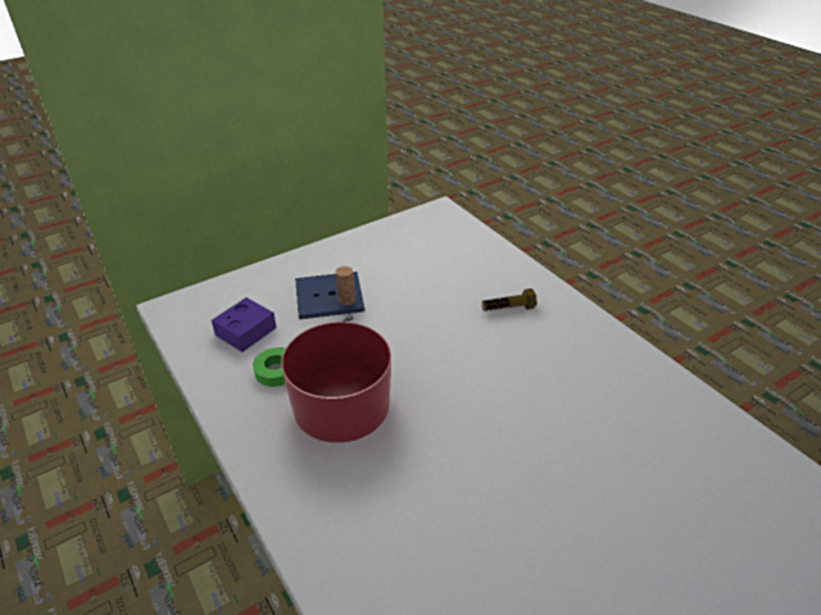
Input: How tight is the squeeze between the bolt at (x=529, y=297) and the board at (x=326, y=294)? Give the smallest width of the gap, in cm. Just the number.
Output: 20
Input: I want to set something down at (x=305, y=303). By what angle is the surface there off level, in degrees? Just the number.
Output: 0
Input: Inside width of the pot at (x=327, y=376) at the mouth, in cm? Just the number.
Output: 14
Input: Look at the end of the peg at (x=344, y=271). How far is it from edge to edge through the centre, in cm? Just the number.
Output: 3
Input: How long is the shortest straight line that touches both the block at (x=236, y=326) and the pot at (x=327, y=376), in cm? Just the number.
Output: 13
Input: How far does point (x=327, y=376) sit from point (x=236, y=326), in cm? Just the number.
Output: 18
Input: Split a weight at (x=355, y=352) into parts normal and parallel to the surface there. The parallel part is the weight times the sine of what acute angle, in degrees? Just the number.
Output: 87
